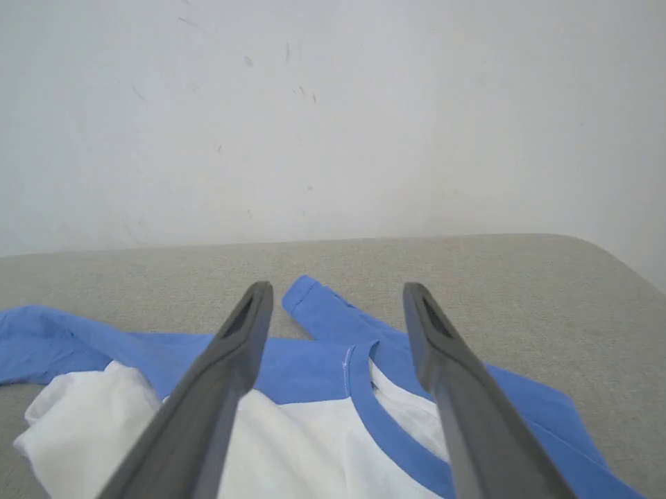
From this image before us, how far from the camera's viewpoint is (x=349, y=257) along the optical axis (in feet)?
1.531

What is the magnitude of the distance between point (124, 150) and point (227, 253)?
0.323m

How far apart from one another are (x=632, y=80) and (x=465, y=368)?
0.695m

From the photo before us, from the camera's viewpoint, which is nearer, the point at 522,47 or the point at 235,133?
the point at 522,47

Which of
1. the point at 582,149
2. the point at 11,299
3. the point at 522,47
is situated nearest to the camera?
the point at 11,299

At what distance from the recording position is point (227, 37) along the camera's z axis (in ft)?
1.731

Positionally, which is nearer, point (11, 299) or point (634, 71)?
point (11, 299)

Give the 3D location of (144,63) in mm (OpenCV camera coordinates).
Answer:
(-308, -305, 555)

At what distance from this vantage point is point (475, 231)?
670 millimetres

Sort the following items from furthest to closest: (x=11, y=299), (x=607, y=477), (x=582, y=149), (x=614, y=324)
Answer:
1. (x=582, y=149)
2. (x=11, y=299)
3. (x=614, y=324)
4. (x=607, y=477)

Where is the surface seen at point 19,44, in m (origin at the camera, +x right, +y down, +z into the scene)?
(-0.524, -0.344, 0.551)

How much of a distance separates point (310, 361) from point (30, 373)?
25.1cm

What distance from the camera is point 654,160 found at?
22.73 inches

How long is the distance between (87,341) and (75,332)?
0.070ft

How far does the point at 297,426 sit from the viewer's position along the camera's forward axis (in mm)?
238

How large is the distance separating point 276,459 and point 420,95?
539 millimetres

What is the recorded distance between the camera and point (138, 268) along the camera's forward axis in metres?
0.481

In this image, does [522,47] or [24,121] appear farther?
[24,121]

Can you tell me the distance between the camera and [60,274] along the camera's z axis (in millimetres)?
488

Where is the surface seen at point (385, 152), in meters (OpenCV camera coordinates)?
(0.092, -0.172, 0.602)

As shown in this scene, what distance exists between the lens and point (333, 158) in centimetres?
61.4

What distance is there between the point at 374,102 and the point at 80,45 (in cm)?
48.9

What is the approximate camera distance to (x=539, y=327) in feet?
1.067
